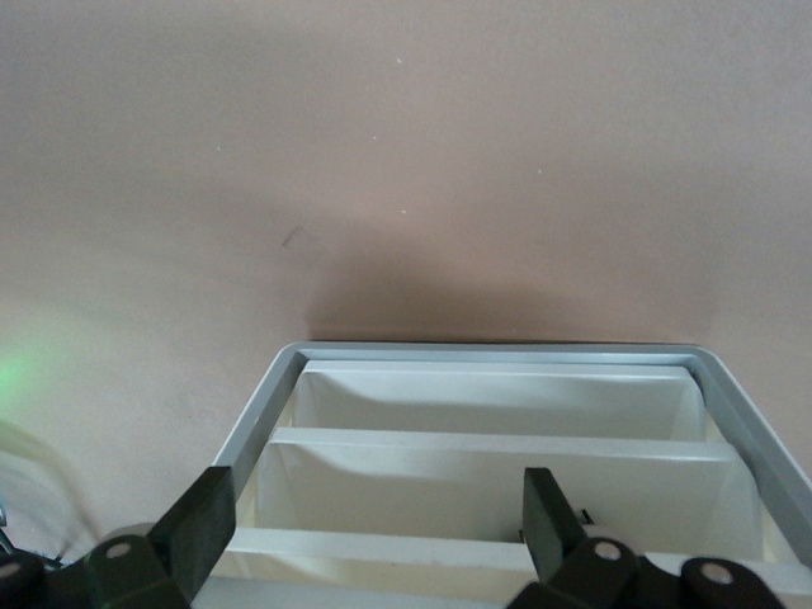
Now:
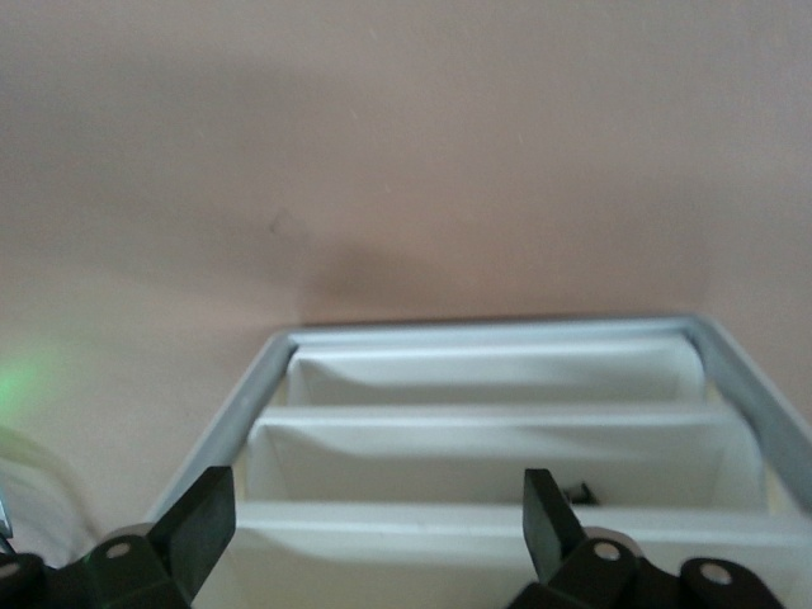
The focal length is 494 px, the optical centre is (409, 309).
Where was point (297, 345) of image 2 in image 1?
[306, 360]
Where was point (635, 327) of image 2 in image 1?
[639, 358]
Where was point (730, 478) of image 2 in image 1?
[725, 515]
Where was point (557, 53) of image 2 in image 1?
[582, 92]
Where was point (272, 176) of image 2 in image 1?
[288, 193]
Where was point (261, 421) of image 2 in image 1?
[272, 440]
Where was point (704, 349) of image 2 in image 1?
[705, 384]
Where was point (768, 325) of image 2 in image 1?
[766, 361]
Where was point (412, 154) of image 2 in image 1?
[432, 180]
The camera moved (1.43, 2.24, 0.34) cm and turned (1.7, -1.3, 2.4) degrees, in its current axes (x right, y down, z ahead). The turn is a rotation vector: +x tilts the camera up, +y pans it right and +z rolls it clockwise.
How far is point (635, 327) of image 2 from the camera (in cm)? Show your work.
Match in image 1: (639, 358)
Lens distortion: small
With the camera's turn undone = (639, 358) rotated by (-1.7, 1.3, -2.4) degrees = (656, 363)
Parallax in y = 363 - 327 = 36 px
Pixels from centre = 363 - 309 = 54 px
Depth = (focal length × move down - pixels from centre × move ahead) / parallax = (494 × 2.24 - 54 × 0.34) / 36 = (1106.56 - 18.36) / 36 = 1088.2 / 36 = 30.2 cm
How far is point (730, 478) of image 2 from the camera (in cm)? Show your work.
Match in image 1: (725, 515)
Lens distortion: small
With the camera's turn undone = (725, 515) rotated by (-1.7, 1.3, -2.4) degrees = (754, 522)
Parallax in y = 522 - 478 = 44 px
Pixels from centre = 522 - 309 = 213 px
Depth = (focal length × move down - pixels from centre × move ahead) / parallax = (494 × 2.24 - 213 × 0.34) / 44 = (1106.56 - 72.42) / 44 = 1034.14 / 44 = 23.5 cm
